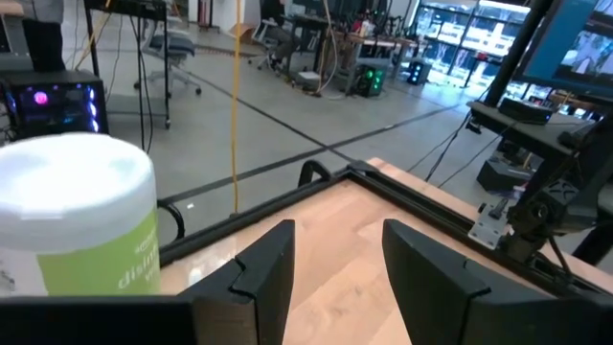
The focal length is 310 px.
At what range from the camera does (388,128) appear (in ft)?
12.82

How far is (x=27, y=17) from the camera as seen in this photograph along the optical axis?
6.168ft

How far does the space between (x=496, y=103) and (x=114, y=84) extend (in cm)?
332.0

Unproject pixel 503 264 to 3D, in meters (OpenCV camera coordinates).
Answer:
(0.353, 0.161, 0.559)

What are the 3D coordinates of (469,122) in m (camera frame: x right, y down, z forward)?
(0.616, -0.204, 1.182)

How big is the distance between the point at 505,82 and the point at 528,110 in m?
0.12

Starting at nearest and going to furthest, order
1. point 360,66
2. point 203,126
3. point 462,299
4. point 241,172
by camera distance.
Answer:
1. point 462,299
2. point 241,172
3. point 203,126
4. point 360,66

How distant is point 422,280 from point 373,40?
5199mm

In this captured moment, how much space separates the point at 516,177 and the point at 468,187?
410mm

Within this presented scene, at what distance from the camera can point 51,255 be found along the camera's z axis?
0.19 m

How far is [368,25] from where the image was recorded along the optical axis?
4.80 meters

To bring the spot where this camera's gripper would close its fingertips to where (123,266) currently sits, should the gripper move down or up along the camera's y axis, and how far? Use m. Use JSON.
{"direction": "down", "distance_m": 0.047}

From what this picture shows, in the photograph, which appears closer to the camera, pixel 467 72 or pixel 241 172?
pixel 241 172

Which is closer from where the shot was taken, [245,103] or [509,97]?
[509,97]

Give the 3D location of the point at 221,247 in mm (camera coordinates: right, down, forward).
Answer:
(-131, 108, 466)

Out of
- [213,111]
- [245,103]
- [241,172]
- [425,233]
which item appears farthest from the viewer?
[245,103]

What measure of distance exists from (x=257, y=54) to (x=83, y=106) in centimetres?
405.0

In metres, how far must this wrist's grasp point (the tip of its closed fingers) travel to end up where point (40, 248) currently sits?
0.19

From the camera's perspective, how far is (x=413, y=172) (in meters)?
2.95

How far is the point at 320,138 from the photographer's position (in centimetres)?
323.6

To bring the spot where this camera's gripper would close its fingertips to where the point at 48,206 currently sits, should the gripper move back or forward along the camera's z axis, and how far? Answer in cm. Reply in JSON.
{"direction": "forward", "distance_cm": 7.0}

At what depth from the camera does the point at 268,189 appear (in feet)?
7.32

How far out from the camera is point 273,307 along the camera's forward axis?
74 mm

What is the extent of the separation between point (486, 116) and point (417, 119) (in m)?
3.67

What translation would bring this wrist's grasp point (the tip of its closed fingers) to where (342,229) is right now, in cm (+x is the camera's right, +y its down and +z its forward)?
(5.1, 7.9, 45.4)

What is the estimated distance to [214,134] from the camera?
9.209 feet
